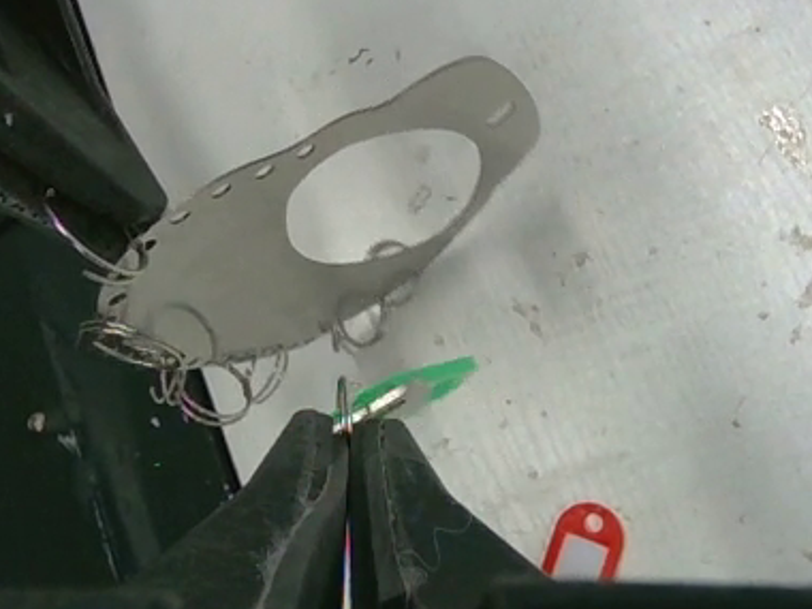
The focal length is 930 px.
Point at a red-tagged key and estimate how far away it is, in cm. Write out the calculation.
Position in the image: (595, 554)
Edge pixels: (549, 539), (621, 543)
Size in pixels = √((621 - 549)² + (543 - 539)²) = 72 px
True size ≈ 2.3 cm
Depth = focal length · true size / size in pixels = 930 · 2.3 / 72 = 29.7 cm
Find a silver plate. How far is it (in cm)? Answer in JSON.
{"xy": [229, 298], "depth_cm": 20.3}
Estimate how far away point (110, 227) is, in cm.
17.0
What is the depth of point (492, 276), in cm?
32.4
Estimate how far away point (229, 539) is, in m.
0.09
